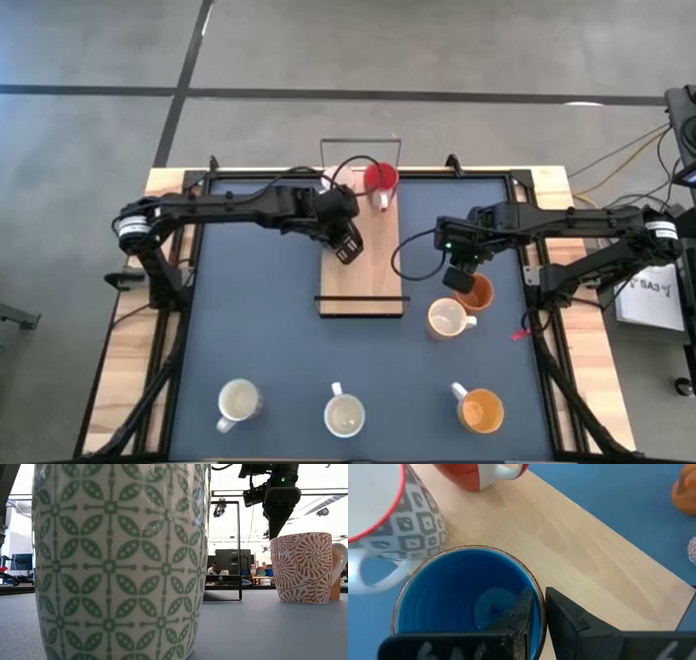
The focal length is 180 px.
Based on this wrist cam shot, is the grey-patterned mug seen at (385,518) left of where the TCP is now? Yes or no?
Yes
In the gripper's own coordinates, how far up or down is the grey-patterned mug seen at (385,518) from its approach axis (m)? A rough figure will do.
Up by 0.05 metres
